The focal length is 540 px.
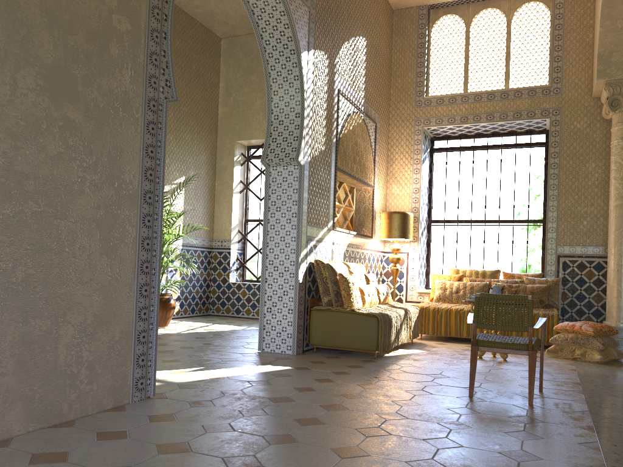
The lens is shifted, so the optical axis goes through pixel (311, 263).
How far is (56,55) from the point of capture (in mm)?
4428

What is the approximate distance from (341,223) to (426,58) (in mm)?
5041

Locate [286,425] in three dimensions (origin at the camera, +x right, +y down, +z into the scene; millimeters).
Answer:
(-220, 1443, 4803)

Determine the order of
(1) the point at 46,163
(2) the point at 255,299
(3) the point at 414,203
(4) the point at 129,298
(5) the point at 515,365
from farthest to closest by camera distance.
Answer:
(2) the point at 255,299 > (3) the point at 414,203 > (5) the point at 515,365 > (4) the point at 129,298 > (1) the point at 46,163

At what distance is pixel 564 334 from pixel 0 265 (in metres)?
8.96

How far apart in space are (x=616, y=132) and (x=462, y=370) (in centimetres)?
628

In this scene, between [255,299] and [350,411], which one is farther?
[255,299]

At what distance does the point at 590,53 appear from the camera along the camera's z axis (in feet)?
38.2

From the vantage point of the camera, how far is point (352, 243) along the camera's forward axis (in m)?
11.2

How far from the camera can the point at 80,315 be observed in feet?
15.5

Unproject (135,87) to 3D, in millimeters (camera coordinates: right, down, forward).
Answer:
(-1724, -1726, 5272)

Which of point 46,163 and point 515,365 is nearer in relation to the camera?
point 46,163

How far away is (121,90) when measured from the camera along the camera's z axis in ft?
16.8

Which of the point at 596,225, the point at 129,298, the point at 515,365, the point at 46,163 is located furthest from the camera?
the point at 596,225

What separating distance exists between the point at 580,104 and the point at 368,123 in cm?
459

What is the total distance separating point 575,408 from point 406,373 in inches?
91.3

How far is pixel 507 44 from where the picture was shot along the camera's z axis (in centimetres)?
1258

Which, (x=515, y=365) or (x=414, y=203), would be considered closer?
(x=515, y=365)

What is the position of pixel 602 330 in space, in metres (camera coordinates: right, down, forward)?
(5.08, 1.17, 9.42)

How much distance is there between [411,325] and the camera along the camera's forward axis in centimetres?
1041

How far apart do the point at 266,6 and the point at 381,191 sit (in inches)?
226

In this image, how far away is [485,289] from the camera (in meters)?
11.7

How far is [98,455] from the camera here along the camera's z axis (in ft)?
12.7
